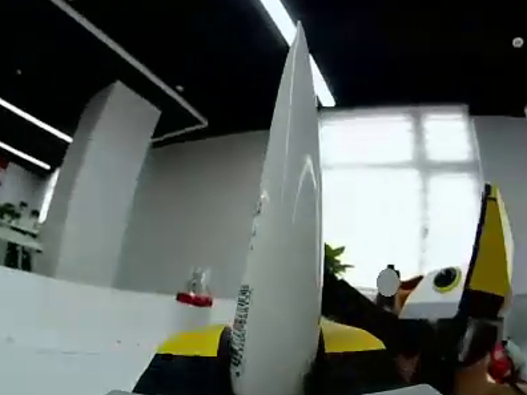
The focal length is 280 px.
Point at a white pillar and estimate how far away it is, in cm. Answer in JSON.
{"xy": [103, 164], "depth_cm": 251.5}
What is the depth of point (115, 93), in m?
2.59
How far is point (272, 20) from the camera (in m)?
1.68
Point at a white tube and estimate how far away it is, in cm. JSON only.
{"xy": [277, 321], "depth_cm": 8.6}
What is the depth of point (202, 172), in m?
3.46
